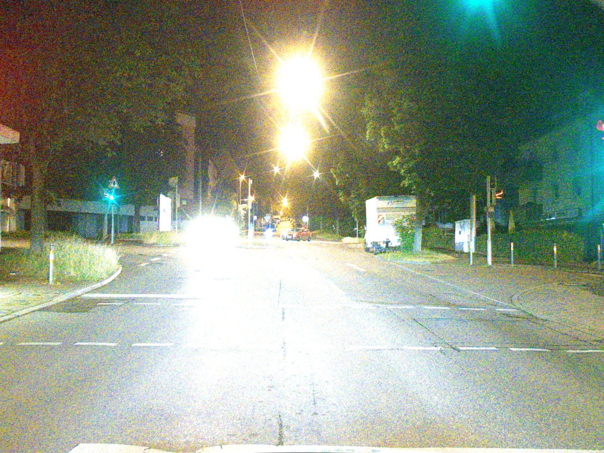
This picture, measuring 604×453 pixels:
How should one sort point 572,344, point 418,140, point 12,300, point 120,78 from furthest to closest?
point 418,140 → point 120,78 → point 12,300 → point 572,344

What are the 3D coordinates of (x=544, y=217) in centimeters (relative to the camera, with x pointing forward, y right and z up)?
(4347, 1731, 63)

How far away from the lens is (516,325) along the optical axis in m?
9.77

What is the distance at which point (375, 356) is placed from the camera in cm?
722

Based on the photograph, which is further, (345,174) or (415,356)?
(345,174)

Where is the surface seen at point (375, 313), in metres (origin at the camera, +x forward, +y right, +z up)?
(10.96, 1.32, -1.49)

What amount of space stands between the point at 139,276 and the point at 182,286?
9.94 feet

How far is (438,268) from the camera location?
22.8 meters

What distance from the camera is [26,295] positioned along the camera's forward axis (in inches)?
478

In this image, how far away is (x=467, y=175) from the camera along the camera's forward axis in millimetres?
27834

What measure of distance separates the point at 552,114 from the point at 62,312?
44924 mm

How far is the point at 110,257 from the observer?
18253 mm

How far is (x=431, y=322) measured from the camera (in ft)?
33.0

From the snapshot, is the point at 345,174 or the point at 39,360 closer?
the point at 39,360

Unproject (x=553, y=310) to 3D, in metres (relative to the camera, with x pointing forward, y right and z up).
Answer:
(11.41, 4.70, -1.50)

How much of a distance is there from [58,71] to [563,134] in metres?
35.5

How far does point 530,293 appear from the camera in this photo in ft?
46.1

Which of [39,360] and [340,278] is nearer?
[39,360]

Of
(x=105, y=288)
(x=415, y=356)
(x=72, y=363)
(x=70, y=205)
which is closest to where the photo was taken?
(x=72, y=363)

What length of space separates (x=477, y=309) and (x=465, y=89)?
51.8ft

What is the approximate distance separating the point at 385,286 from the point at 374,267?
7.70 meters

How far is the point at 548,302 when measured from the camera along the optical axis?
41.1 ft

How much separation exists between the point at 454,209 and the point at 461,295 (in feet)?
136
